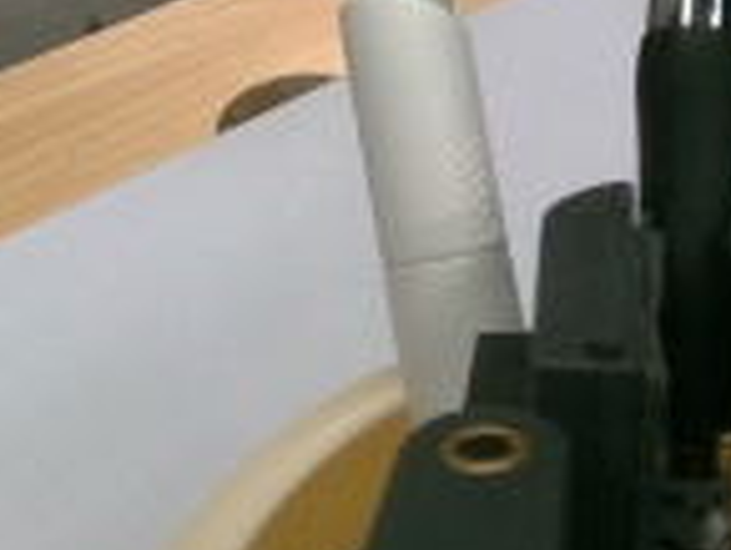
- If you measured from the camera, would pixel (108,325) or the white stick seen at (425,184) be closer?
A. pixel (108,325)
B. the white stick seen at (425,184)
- B
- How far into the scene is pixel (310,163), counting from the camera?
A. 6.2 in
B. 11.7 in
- B
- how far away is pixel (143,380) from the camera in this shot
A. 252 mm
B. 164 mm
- A
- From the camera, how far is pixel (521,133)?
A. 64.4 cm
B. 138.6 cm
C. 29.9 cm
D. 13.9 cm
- C
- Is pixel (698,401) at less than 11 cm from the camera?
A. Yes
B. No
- A
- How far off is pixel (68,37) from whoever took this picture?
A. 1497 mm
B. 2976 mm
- A
